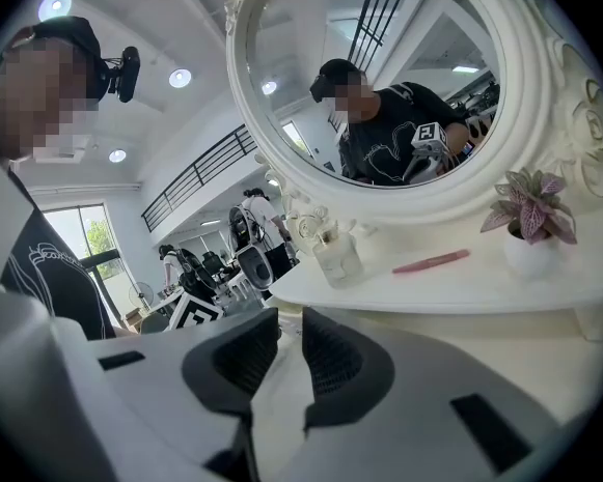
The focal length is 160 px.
1. As seen in the photo, which lies farther from the camera: the point at column 197, row 114 or the point at column 392, row 303?
the point at column 197, row 114
2. Say which is more distant from the camera: the point at column 169, row 181 or the point at column 204, row 119.
the point at column 169, row 181
3. How far back from the lens is the point at column 242, row 171?
11.4 ft
4. does the point at column 213, row 154 exceed 20 ft in distance from the camera
no
